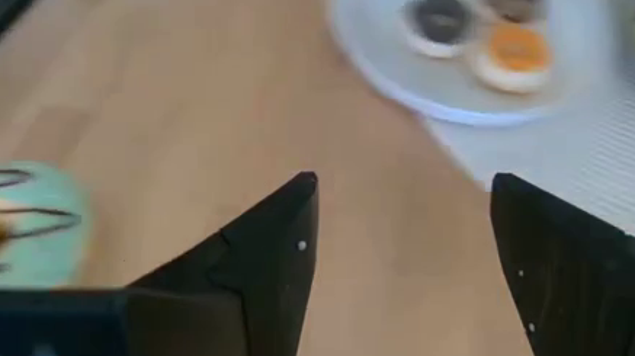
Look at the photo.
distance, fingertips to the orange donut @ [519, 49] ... 9 inches
